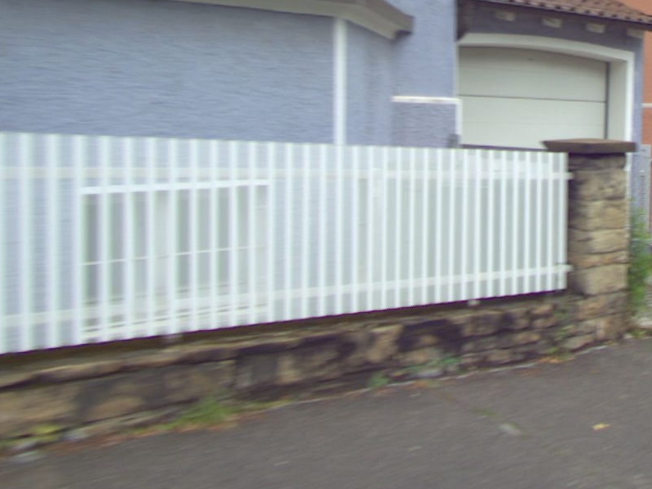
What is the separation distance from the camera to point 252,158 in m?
4.17

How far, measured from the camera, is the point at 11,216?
4225 millimetres

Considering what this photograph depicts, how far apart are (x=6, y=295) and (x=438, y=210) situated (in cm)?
222

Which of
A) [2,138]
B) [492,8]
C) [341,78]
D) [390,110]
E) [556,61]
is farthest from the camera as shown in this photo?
[556,61]

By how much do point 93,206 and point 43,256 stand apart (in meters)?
0.72

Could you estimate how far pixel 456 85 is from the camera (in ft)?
25.1

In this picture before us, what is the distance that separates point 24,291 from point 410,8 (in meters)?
3.67

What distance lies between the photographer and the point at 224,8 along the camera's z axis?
4.76m

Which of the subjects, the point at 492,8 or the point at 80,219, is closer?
the point at 80,219

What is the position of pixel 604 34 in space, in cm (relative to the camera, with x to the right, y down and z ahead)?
(291, -212, 809)

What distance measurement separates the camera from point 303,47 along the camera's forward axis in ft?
16.5

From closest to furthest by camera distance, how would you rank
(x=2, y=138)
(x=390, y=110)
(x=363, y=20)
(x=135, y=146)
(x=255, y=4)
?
(x=2, y=138)
(x=135, y=146)
(x=255, y=4)
(x=363, y=20)
(x=390, y=110)

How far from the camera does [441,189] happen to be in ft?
15.6

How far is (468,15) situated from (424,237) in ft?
9.28

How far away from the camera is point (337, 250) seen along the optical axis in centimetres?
446

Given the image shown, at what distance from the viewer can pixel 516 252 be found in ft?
16.7

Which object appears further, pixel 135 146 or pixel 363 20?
pixel 363 20

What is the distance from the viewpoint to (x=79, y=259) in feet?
12.7

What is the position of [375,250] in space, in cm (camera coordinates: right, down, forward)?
(28, 3, 458)

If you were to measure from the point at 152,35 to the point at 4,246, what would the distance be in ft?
4.91

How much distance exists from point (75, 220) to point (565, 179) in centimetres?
294

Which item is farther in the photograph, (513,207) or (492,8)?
(492,8)

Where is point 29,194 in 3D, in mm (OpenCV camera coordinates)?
(-1443, -256, 4413)
